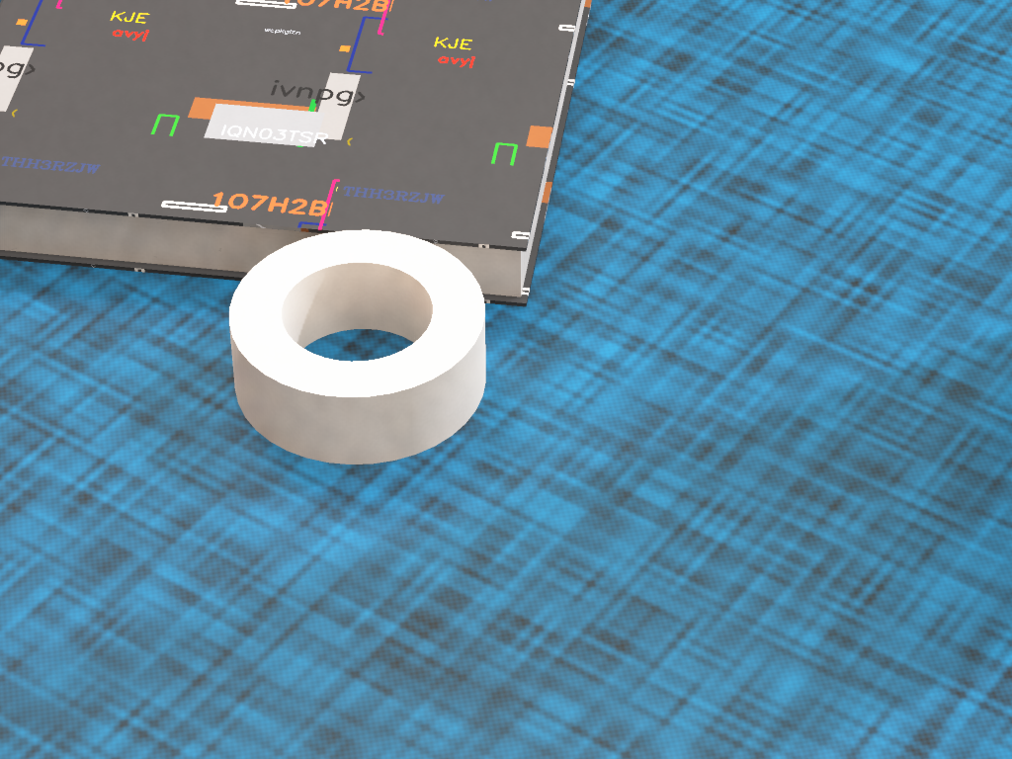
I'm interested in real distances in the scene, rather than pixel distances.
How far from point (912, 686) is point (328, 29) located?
229mm

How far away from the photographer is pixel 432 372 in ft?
2.04

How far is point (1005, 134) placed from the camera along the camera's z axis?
711 millimetres

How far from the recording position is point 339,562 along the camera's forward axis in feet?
1.99

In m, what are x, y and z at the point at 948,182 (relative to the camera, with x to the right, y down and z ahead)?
(0.102, -0.046, 0.698)

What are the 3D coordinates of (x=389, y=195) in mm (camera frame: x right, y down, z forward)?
(-26, -41, 669)

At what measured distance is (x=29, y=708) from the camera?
57.9 cm

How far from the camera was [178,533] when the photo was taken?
0.61 m

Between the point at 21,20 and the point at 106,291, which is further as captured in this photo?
the point at 21,20

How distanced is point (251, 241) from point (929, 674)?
0.18 meters

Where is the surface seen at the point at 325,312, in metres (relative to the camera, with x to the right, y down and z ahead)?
(-0.039, -0.014, 0.655)

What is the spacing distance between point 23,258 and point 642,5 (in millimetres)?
173

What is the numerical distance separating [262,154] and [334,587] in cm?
12.2

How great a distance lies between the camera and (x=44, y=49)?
2.329 feet

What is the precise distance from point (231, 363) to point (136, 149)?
0.06m

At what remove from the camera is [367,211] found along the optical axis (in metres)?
0.66

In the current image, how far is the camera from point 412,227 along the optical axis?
660 millimetres

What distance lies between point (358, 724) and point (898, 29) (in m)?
0.26

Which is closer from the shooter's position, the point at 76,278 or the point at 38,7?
the point at 76,278

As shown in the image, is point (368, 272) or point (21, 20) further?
point (21, 20)

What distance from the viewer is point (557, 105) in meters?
0.69
